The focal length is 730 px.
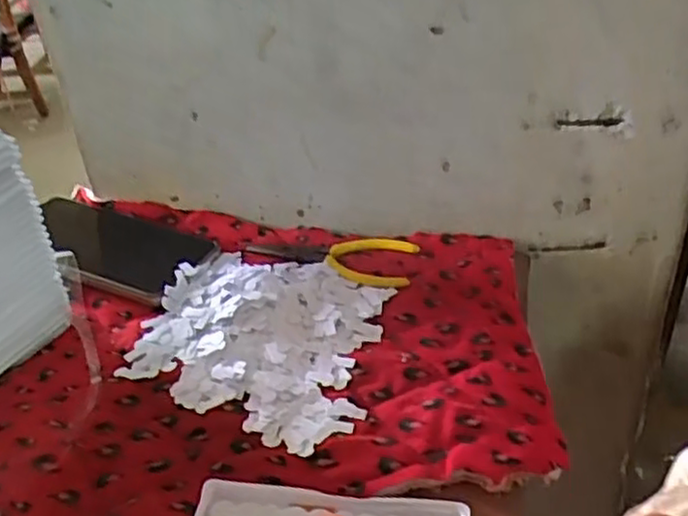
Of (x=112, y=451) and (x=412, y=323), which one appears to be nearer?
(x=112, y=451)

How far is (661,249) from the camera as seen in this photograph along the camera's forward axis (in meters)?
0.516

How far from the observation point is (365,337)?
0.459 m

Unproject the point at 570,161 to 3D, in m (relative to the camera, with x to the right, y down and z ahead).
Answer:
(0.151, -0.065, 0.490)

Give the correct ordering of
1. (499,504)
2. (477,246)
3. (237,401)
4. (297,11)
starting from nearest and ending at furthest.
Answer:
(499,504)
(237,401)
(297,11)
(477,246)

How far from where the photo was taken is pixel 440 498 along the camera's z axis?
35.9 centimetres

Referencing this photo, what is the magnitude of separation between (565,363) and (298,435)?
27.0 centimetres

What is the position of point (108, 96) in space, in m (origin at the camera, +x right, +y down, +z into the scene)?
(-0.167, -0.114, 0.518)

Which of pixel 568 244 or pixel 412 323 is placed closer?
pixel 412 323

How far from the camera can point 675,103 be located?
451 mm

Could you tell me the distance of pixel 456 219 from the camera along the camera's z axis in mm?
531

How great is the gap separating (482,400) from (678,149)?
0.208m

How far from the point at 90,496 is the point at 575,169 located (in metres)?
0.358

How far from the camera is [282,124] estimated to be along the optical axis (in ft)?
1.656

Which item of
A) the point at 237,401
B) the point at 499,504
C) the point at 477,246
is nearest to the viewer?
the point at 499,504

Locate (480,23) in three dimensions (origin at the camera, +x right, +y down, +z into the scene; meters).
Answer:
(0.082, -0.140, 0.437)

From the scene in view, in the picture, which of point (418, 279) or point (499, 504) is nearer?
point (499, 504)

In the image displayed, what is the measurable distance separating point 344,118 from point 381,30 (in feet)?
0.221

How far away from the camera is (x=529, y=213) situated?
520 millimetres

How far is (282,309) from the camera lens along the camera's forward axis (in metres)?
0.468

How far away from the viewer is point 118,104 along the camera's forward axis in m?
0.520

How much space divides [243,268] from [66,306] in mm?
119

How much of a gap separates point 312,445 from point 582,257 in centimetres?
25.7
